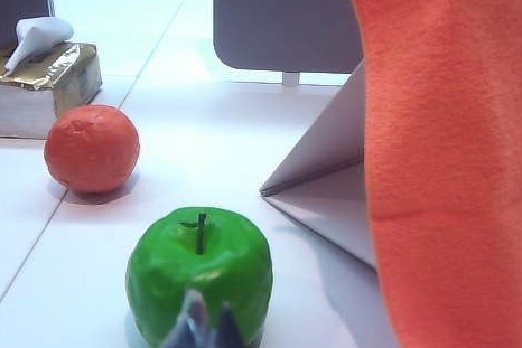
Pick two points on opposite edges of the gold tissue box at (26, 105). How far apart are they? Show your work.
Physical size ≈ 7.9 cm
Endpoints: (25, 60), (28, 138)
Size in the image = √((28 - 25)² + (138 - 60)²) = 78 px
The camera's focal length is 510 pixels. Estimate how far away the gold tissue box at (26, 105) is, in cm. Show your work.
Depth = focal length × physical size / size in the image = 510 × 7.9 / 78 = 51.7 cm
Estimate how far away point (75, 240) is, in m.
0.371
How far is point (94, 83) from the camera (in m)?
0.596
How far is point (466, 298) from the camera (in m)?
0.254
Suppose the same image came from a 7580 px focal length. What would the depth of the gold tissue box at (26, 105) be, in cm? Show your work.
Depth = focal length × physical size / size in the image = 7580 × 7.9 / 78 = 767.7 cm
